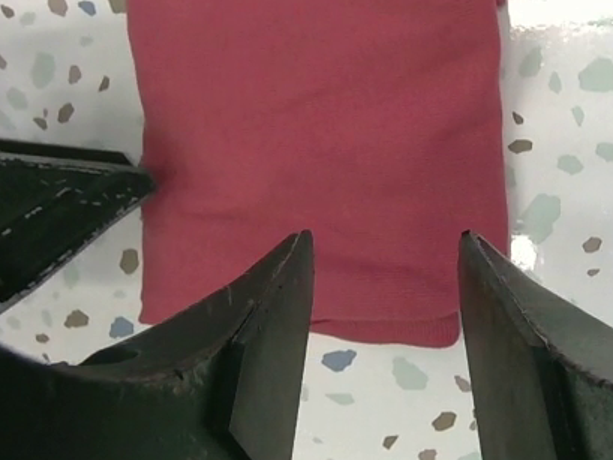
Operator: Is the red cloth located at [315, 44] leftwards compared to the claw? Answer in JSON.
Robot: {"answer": true}
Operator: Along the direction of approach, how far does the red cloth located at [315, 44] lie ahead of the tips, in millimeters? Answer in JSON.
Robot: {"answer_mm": 127}
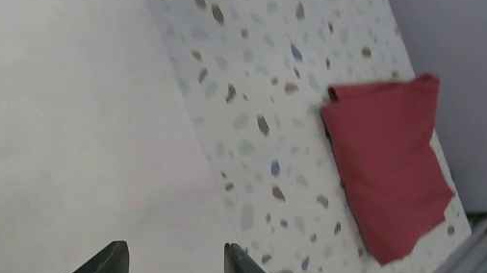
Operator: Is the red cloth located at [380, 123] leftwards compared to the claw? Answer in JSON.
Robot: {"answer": false}
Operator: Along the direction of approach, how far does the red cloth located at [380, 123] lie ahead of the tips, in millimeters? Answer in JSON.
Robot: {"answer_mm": 257}
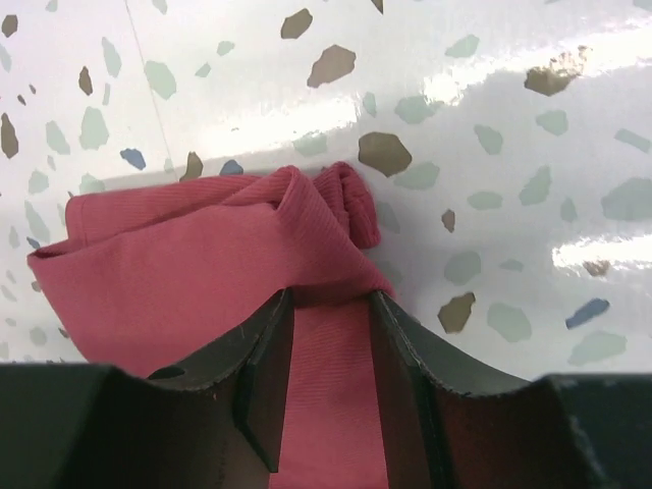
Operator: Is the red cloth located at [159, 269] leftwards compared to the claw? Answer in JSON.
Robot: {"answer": true}
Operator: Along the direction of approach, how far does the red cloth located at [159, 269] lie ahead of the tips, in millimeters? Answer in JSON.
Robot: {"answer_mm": 25}
